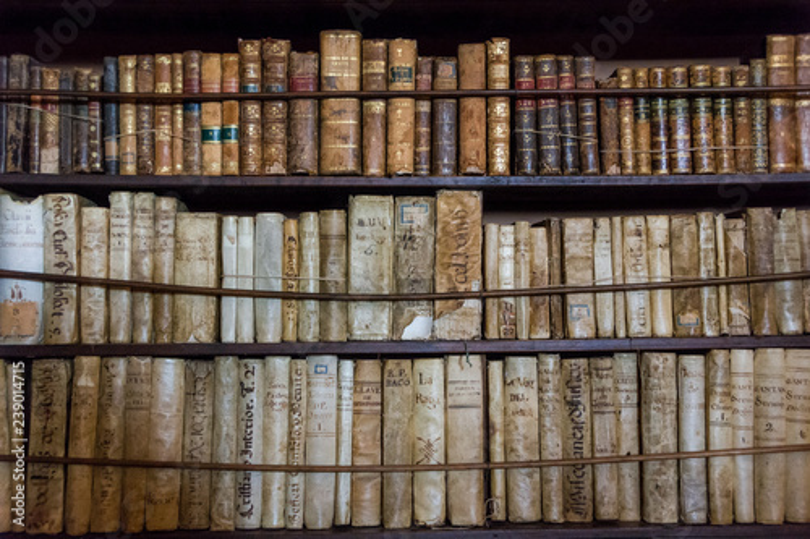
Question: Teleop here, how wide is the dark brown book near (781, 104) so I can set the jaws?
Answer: Approx. 36 millimetres.

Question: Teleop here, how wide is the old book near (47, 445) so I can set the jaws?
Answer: Approx. 49 millimetres.

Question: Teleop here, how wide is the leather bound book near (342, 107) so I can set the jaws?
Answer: Approx. 52 millimetres.

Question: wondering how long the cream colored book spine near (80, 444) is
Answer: Approx. 244 millimetres.

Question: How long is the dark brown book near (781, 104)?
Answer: Approx. 189 millimetres.

